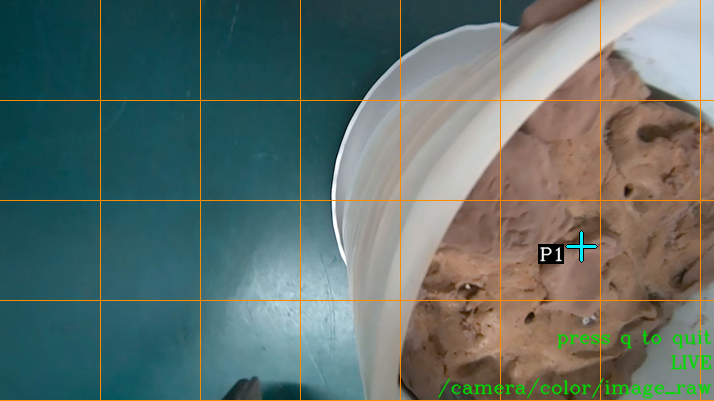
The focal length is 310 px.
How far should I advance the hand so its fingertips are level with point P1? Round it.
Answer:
5 centimetres
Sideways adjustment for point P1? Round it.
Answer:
right by 10 centimetres
